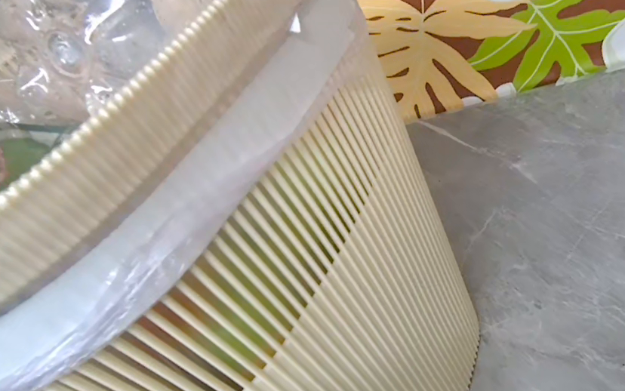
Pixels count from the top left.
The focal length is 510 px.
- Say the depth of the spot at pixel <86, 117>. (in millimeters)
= 186
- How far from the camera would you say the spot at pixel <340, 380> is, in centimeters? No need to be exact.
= 24
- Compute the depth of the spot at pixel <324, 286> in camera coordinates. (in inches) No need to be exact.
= 9
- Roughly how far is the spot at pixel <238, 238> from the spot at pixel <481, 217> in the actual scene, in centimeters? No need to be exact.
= 34
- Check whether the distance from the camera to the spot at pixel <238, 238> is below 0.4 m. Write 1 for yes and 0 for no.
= 1
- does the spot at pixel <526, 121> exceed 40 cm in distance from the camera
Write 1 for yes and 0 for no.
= 1
